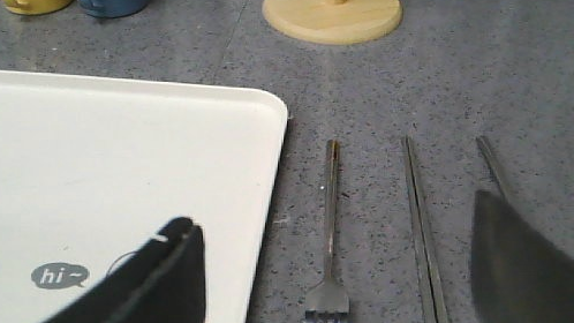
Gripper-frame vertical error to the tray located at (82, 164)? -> Down by 11.3 cm.
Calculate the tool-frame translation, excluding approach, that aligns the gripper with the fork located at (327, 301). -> Left by 0.6 cm / down by 14.9 cm.
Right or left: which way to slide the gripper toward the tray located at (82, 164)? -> Left.
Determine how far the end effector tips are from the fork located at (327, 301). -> Around 22.0 cm.
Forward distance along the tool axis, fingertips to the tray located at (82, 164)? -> Around 26.1 cm.
